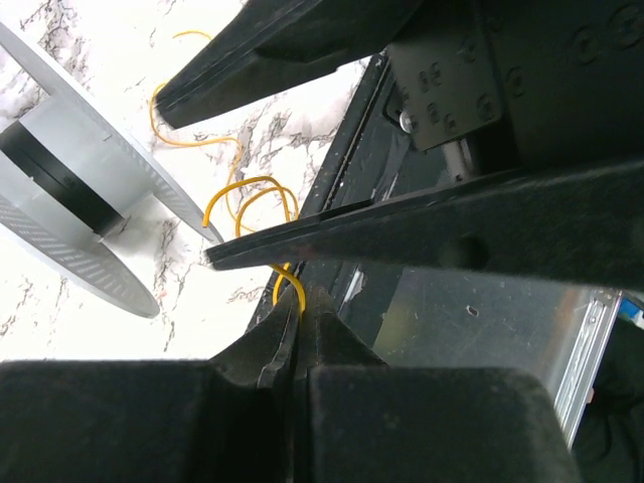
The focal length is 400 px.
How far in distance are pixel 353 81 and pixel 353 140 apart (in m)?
0.066

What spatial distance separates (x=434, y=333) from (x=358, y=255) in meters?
0.460

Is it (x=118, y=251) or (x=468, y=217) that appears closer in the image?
(x=468, y=217)

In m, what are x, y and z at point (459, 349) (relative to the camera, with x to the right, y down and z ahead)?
(0.185, 0.142, 0.541)

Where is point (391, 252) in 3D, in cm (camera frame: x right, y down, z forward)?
(1.5, 0.1, 8.9)

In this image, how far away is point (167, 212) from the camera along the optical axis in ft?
1.212

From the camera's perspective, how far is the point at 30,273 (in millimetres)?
327

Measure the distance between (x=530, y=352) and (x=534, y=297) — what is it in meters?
0.087

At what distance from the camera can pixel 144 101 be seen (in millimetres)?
354

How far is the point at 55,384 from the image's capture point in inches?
1.30

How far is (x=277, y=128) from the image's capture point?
0.408m

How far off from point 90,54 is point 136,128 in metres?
0.068

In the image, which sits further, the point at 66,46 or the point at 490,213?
the point at 66,46

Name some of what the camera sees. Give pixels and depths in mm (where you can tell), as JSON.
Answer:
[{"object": "spool", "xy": [81, 197], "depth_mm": 223}, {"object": "wire", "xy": [243, 183]}]

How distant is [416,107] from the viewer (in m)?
0.131

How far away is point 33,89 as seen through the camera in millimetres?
318

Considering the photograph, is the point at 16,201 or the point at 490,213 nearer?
the point at 490,213

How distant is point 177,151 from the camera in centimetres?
36.9
